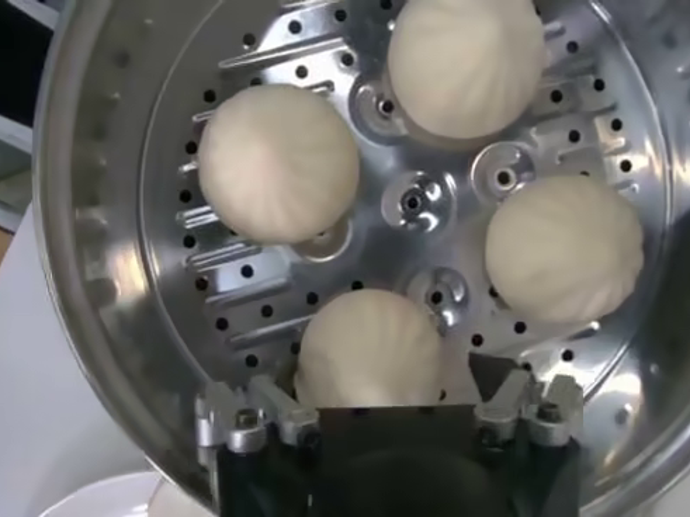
Operator: Does pixel <444, 48> sit beyond the 10 centimetres mark from the camera?
Robot: Yes.
Operator: Please determine whether the perforated tray at <415, 200> is closer to the camera than pixel <323, 197>.
Robot: No.
Operator: Which is the closer of the two, pixel <471, 187> or pixel <311, 437>?
Robot: Pixel <311, 437>.
Operator: camera to pixel <288, 86> distance pls
Robot: 21.5 centimetres.
Operator: Need depth of pixel <349, 92> from the camera.
Robot: 24.6 centimetres.
Operator: Let me know the depth of pixel <266, 270>.
Robot: 24.6 centimetres.
Operator: Find the real distance, not the image one, between pixel <311, 437> and pixel <323, 197>.
Robot: 10.5 centimetres.
